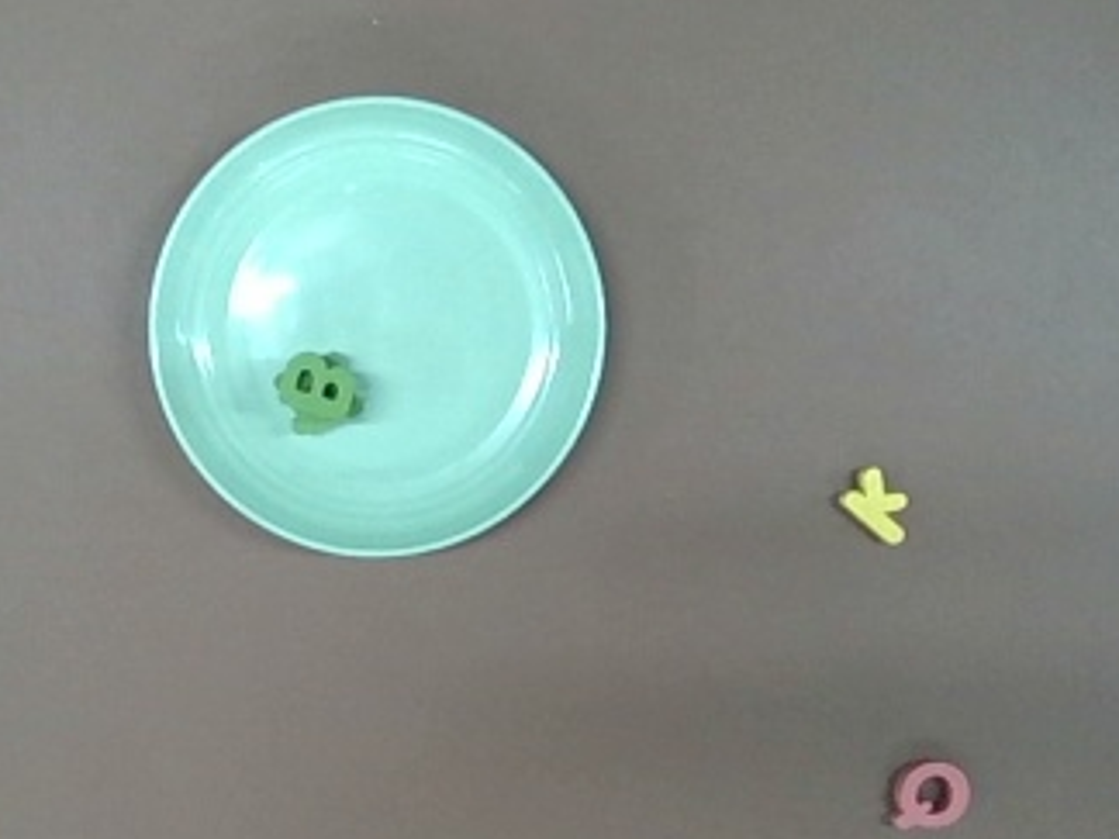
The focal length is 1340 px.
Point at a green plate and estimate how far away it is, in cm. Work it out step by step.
Position in the image: (374, 236)
Edge pixels: (376, 98), (376, 554)
Span in the image = 554 − 98 = 456 px
Real span ≈ 19.9 cm
Distance = focal length × real span / span in the image = 1340 × 19.9 / 456 = 58.5 cm
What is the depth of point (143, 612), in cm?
63.1
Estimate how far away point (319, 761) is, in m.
0.639
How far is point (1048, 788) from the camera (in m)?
0.637
